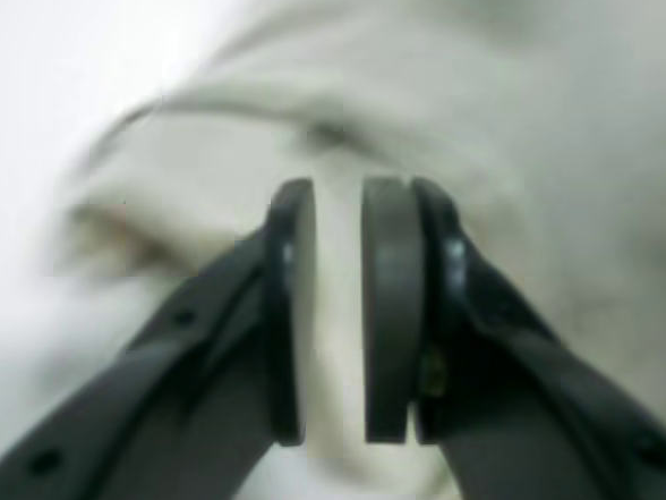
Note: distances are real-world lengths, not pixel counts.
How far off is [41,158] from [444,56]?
0.15 m

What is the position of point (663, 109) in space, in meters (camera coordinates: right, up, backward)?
(0.106, 0.045, -0.193)

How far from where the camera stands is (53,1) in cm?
24.2

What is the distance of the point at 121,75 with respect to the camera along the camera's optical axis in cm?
23.3

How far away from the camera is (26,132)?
23.7 centimetres

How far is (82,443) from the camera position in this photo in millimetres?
64

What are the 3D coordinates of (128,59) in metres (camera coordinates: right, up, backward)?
(-0.076, 0.071, -0.234)

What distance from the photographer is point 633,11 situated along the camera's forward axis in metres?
0.20

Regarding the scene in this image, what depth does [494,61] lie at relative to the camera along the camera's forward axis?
0.670 ft

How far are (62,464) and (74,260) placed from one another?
7.10 inches

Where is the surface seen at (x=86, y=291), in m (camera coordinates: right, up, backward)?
(-0.089, -0.015, -0.225)

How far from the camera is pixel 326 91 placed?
204 millimetres

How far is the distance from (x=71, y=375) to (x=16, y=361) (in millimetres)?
23

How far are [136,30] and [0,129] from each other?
2.54 inches

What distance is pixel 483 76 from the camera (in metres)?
0.20

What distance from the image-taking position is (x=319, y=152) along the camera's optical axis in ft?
0.66
